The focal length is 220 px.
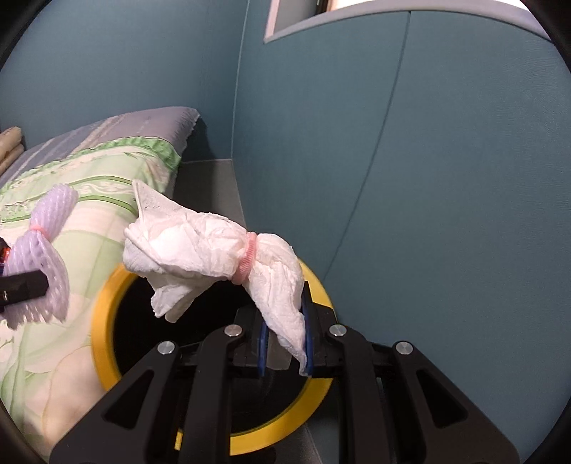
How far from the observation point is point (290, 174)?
44.7 cm

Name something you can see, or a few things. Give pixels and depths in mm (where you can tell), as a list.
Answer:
- yellow-rimmed bin (103, 321)
- banded white tissue (214, 257): 90 mm

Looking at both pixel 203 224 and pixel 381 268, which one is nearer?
pixel 203 224

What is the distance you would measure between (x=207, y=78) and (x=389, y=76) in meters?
1.480

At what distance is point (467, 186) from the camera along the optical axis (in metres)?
0.110

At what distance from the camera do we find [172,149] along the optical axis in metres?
0.708

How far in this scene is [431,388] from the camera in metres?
0.045

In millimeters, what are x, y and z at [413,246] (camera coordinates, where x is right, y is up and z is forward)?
(111, -12, 168)

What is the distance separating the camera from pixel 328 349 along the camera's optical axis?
0.071 meters

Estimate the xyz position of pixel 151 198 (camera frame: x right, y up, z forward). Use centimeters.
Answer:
(-7.5, 1.9, 10.5)

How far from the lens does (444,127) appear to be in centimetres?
11.9

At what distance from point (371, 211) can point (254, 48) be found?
38.34 inches

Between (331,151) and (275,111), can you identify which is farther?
(275,111)

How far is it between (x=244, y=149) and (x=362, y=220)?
91.7cm

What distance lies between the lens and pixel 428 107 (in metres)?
0.127

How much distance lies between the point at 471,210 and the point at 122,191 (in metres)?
0.548

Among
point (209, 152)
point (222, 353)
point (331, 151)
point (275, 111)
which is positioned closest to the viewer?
point (222, 353)

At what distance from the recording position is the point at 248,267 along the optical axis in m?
0.091
